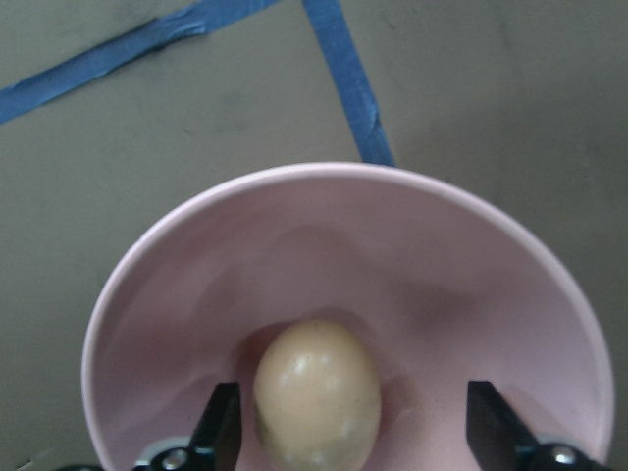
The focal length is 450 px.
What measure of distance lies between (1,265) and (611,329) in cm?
23.0

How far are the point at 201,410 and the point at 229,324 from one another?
30mm

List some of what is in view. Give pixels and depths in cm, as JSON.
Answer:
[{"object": "small round pink plastic bowl", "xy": [445, 275], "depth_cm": 14.3}, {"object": "small tan-brown oval egg", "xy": [318, 398], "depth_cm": 13.3}]

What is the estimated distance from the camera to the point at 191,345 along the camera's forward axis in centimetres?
15.5

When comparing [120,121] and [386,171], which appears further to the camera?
[120,121]

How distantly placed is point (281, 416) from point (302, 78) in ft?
0.35

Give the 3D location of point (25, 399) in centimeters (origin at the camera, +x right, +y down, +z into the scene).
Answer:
(-12.6, 7.1, 19.4)

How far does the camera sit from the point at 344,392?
5.27 inches

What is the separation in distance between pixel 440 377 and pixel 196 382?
84 millimetres

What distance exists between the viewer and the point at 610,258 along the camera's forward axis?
153 mm

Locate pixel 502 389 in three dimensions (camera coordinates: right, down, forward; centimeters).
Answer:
(5.6, 4.7, 13.8)

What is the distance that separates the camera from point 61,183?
166mm

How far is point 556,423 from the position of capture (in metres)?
0.12

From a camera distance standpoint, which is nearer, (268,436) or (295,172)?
(295,172)

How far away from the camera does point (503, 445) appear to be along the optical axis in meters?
0.12

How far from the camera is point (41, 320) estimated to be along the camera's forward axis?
0.599 ft

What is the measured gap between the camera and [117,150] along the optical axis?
16.1cm
